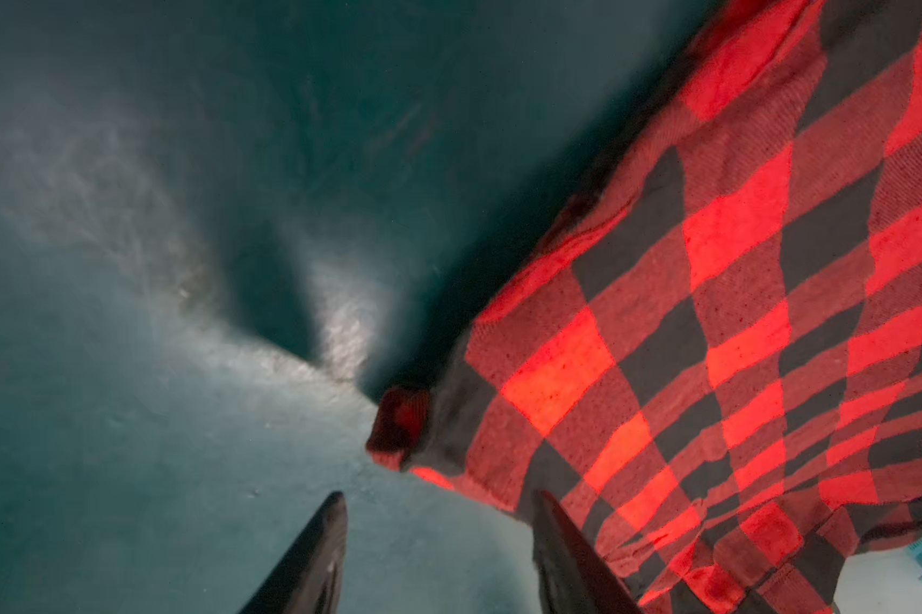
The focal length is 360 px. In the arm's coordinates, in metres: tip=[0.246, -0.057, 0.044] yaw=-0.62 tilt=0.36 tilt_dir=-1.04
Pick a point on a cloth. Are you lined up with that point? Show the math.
Cloth: pixel (703, 374)
Going straight down, the gripper lands at: (411, 443)
Error right in the image ≈ 0.143 m
Error up in the image ≈ -0.023 m (as if seen from straight overhead; perspective puts the point's pixel above the landing spot)
Image right, in the arm's axes = (cos(yaw), sin(yaw)) = (cos(-0.62), sin(-0.62)) = (0.814, -0.581)
Image up, in the arm's axes = (-sin(yaw), cos(yaw)) = (0.581, 0.814)
Move = error right × image right + error up × image up = 0.143 × (0.814, -0.581) + (-0.023) × (0.581, 0.814) = (0.103, -0.102) m
New position = tip + move = (0.246, -0.057) + (0.103, -0.102) = (0.349, -0.159) m
Distance to move = √(0.103² + (-0.102)²) = 0.145 m
Lined up (within 0.02 m)? 0.145 ≥ 0.02, so no
